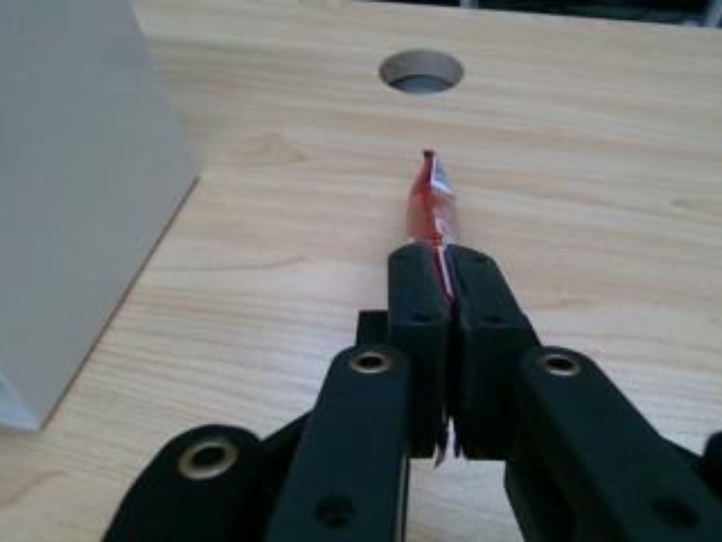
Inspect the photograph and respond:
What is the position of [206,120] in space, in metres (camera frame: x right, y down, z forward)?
(-0.082, -0.080, 0.268)

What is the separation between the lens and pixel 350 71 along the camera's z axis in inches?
11.45

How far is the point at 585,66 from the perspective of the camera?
281mm

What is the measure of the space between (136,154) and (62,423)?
98 millimetres

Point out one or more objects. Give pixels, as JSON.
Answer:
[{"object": "thin red sachet", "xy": [432, 202]}]

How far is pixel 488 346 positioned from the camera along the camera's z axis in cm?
7.7

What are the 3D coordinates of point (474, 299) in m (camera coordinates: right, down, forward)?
(0.020, 0.005, 0.085)

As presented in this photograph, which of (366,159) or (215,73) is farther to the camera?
(215,73)

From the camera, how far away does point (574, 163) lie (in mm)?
229

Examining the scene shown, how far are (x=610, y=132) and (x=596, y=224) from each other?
6.9 centimetres

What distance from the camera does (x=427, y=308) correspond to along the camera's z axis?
84mm

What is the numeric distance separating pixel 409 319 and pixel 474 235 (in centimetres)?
13.3

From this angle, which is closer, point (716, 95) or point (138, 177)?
point (138, 177)

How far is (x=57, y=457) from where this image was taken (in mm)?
160

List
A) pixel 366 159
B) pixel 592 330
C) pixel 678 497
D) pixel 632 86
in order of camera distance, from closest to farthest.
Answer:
pixel 678 497
pixel 592 330
pixel 366 159
pixel 632 86

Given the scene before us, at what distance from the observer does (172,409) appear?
167 millimetres

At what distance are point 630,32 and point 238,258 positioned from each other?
286 millimetres

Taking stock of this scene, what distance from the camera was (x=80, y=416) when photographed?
16.8cm
